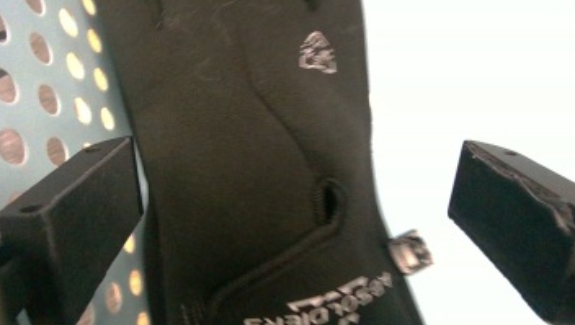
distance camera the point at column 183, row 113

about 4 inches

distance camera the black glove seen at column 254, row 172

about 4 inches

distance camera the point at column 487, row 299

about 6 inches

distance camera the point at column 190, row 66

about 4 inches

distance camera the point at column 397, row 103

about 6 inches

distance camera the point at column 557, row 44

about 6 inches

